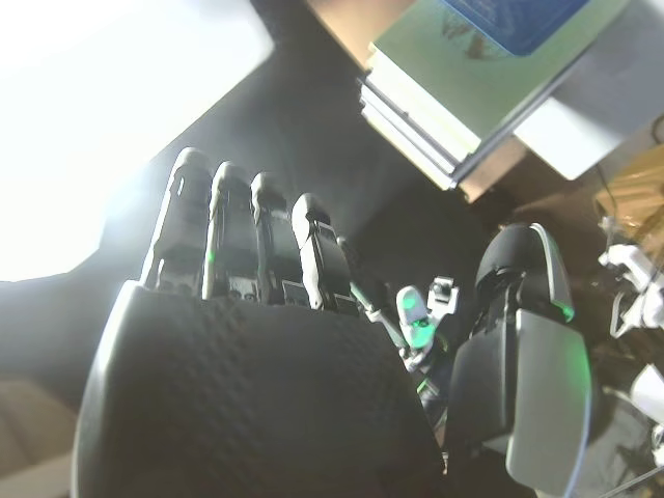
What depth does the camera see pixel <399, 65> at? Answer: I'd estimate 14.9 in.
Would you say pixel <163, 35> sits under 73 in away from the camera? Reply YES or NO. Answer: YES
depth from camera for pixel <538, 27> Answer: Pixel <538, 27> sits about 13.9 in away.
